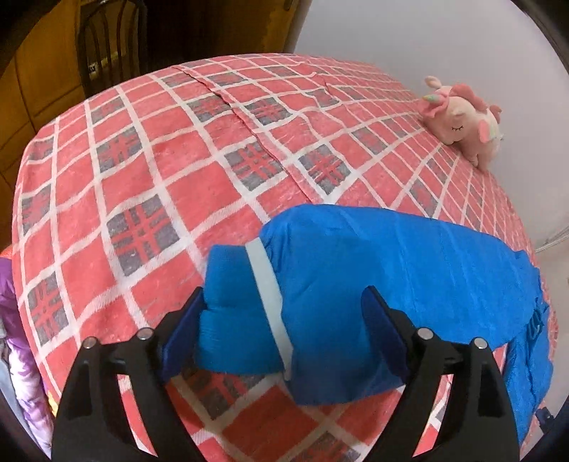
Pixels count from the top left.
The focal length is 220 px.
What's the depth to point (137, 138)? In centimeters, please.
Around 14.7 cm.
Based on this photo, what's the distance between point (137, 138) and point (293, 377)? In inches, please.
They're about 8.4 in apart.
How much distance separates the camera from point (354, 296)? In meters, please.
Estimated at 0.105 m.
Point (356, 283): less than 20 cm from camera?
yep
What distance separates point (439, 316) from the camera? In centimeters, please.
11.9 cm or so.
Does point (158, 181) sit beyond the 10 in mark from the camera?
nope
